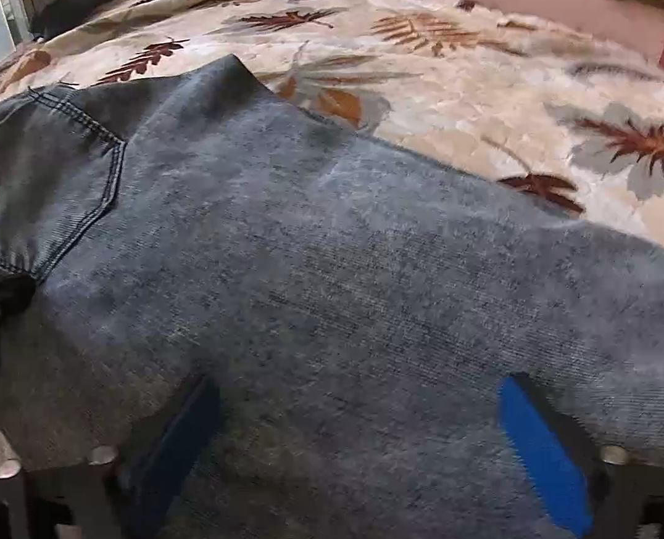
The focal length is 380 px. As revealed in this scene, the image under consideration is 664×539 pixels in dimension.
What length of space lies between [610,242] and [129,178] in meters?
0.228

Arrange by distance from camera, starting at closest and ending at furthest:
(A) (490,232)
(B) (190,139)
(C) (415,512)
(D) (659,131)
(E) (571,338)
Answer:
(C) (415,512)
(E) (571,338)
(A) (490,232)
(B) (190,139)
(D) (659,131)

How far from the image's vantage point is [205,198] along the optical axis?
16.0cm

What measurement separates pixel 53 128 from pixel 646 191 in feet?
1.241

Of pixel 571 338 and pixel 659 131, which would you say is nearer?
pixel 571 338

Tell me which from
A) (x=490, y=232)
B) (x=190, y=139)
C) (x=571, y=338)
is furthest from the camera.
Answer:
(x=190, y=139)

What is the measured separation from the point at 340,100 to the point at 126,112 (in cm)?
14.4

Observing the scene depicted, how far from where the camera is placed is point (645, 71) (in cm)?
33.2

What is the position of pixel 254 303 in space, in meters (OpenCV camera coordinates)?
(-0.027, 0.012, 0.129)

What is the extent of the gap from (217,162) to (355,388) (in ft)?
0.415

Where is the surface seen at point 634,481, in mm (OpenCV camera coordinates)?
(61, 44, 50)

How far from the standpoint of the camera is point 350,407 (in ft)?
0.351

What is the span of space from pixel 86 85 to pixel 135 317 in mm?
328

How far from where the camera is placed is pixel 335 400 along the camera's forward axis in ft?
0.357

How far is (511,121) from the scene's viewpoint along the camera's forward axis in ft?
0.730

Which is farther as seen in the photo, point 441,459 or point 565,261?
point 565,261

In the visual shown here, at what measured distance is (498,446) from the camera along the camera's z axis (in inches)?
3.74

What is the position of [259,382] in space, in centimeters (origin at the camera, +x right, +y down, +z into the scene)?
(-2.3, 3.5, 11.4)

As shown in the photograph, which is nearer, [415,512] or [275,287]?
[415,512]

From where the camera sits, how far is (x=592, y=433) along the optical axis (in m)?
0.091

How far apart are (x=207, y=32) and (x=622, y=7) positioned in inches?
24.36

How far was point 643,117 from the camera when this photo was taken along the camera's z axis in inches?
9.35

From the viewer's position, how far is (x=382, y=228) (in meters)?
0.142
